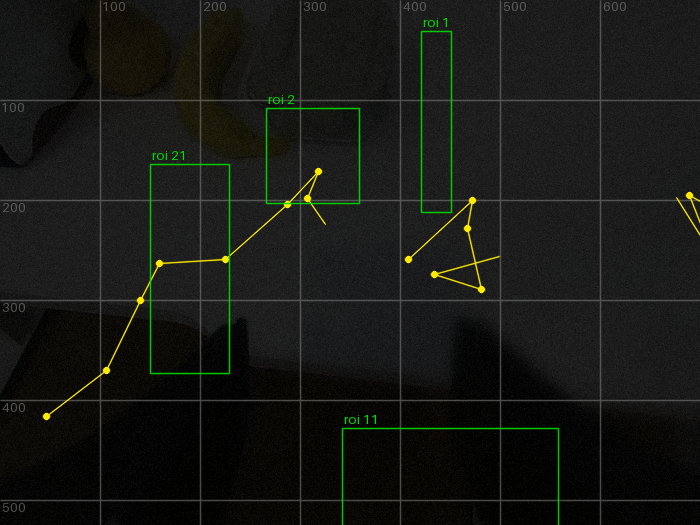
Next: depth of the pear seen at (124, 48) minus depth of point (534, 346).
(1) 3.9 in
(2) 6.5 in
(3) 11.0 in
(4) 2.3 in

(1)

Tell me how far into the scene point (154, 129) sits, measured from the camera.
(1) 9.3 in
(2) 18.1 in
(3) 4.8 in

(2)

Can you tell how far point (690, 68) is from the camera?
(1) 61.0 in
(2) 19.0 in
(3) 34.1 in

(2)

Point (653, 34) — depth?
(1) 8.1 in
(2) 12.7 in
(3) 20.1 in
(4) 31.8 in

(3)

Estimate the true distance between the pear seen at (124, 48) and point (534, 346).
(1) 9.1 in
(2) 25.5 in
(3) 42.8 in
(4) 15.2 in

(4)

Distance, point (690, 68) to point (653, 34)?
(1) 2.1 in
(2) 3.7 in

(1)

